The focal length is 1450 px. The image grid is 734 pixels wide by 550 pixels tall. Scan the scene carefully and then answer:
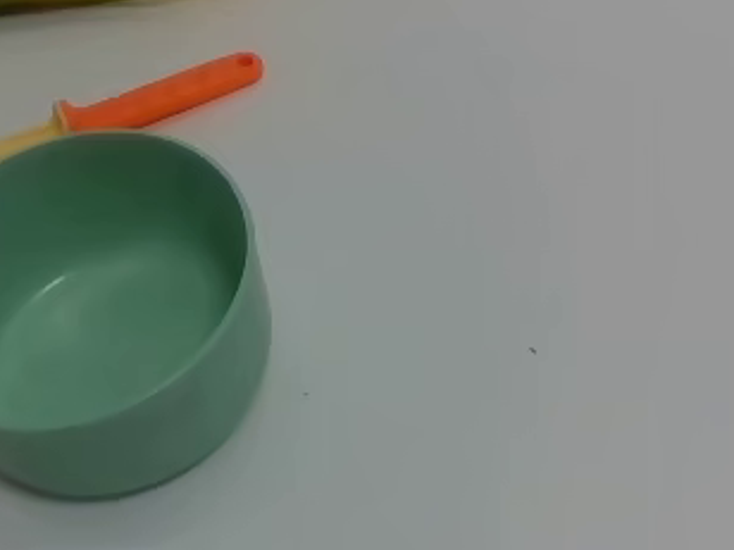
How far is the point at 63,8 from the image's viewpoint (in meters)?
0.59

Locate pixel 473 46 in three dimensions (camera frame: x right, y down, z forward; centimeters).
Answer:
(3.8, -8.3, 54.2)

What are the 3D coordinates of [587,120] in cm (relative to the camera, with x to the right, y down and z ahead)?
(7.5, -5.3, 51.0)

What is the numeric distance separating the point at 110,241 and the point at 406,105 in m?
0.12

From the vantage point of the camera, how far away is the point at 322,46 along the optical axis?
0.56 metres

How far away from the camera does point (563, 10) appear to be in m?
0.55

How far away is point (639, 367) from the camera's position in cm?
44.0

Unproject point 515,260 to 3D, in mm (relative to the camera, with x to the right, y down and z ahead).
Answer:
(48, -4, 474)

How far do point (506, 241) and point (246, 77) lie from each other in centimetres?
12.7

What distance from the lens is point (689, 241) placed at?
46.9cm

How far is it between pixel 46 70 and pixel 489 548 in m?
0.28

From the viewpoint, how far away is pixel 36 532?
43.0 centimetres

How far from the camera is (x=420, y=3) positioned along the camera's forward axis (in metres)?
0.56

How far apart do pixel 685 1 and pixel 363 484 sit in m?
0.23

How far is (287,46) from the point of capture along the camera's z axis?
21.97 inches

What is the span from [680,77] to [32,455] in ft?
0.85

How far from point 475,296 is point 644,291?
5.2cm

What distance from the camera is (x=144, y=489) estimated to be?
1.422 feet

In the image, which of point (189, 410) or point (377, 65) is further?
point (377, 65)
